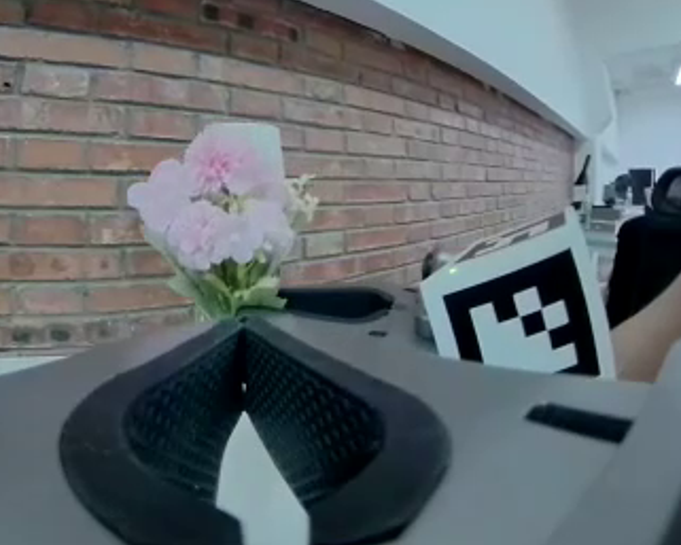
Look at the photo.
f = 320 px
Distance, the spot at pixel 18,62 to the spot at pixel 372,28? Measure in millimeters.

Approximately 806 mm

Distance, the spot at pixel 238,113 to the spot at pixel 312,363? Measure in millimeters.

Approximately 552 mm

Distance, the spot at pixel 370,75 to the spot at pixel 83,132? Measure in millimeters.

Approximately 669 mm

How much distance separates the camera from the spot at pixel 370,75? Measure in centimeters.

Approximately 71.3 cm

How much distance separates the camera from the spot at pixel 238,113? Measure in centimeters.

Approximately 51.1 cm

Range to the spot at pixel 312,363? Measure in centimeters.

Approximately 8.8 cm

